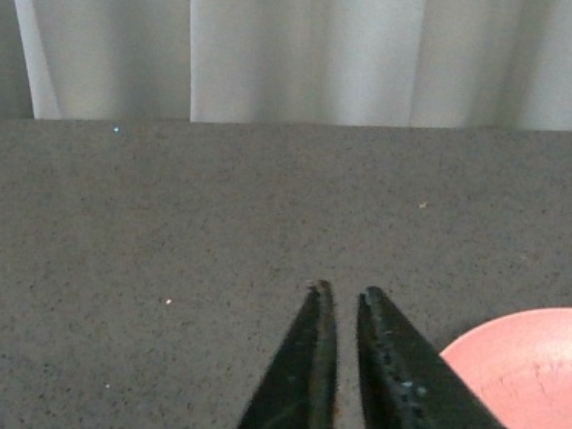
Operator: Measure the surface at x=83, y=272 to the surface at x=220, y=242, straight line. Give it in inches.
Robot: Approx. 4 inches.
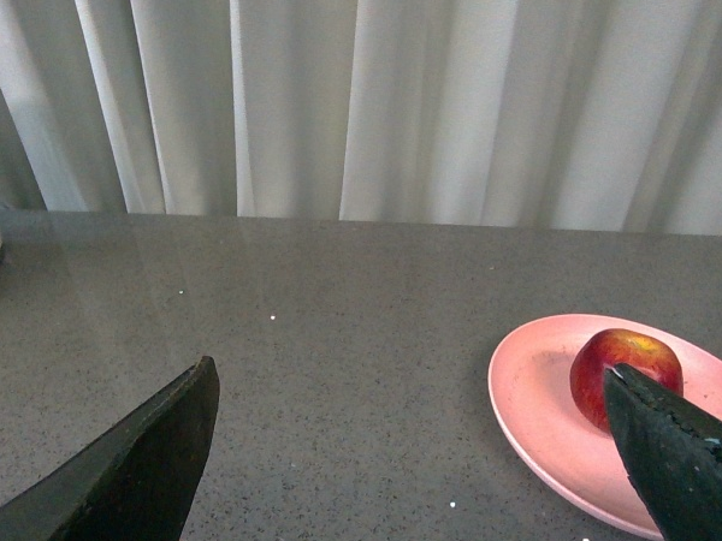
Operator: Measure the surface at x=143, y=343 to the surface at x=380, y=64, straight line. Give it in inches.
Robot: Approx. 17 inches.
